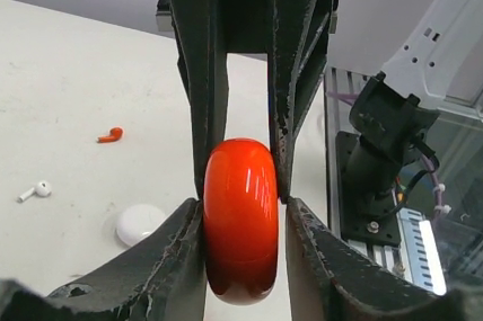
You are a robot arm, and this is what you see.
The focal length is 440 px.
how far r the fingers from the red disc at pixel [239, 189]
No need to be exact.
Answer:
Approx. 4 centimetres.
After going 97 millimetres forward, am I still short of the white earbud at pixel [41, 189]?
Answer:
Yes.
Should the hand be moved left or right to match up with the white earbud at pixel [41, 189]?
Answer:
Left.
